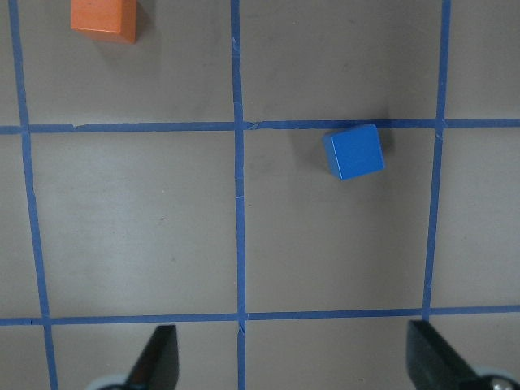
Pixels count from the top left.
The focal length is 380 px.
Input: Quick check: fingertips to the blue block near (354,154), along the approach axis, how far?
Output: Around 251mm.
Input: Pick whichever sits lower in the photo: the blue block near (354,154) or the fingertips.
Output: The fingertips.
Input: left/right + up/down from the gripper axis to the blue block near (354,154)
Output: 86mm right, 73mm up.
